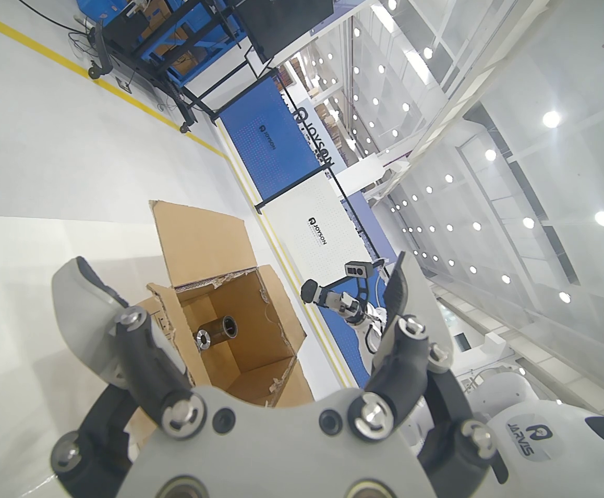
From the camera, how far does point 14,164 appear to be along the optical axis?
822mm

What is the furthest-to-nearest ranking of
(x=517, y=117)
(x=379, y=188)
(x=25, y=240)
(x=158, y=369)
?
(x=379, y=188)
(x=517, y=117)
(x=25, y=240)
(x=158, y=369)

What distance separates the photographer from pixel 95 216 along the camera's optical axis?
1077 millimetres

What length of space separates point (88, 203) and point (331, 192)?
2518 mm

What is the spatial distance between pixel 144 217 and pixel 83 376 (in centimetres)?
129.7

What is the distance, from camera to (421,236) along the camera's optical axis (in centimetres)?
749.6

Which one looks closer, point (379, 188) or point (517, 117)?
point (517, 117)

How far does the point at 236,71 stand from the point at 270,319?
315.4 cm

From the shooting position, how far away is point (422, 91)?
4843 mm

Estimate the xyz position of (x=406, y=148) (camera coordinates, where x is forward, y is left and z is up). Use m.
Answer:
(5.700, -2.337, 2.251)

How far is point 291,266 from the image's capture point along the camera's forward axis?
3311mm

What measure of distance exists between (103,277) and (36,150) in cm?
111.5

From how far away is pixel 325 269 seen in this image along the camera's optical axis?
322.2 centimetres

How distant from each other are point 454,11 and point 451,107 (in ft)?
4.672

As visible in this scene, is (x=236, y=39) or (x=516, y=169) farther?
(x=516, y=169)

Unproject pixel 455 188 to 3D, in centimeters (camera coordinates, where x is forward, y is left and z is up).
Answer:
(610.2, -363.0, 143.2)

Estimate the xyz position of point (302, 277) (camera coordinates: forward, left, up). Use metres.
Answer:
(3.298, -0.007, -0.368)

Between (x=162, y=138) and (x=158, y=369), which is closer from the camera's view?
(x=158, y=369)

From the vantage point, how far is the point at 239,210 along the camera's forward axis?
281.9 cm

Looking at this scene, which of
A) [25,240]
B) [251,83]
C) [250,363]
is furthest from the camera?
[251,83]

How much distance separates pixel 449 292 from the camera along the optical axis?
7.628 metres

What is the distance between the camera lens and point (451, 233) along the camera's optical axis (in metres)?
7.084

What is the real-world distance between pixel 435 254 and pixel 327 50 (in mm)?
6115
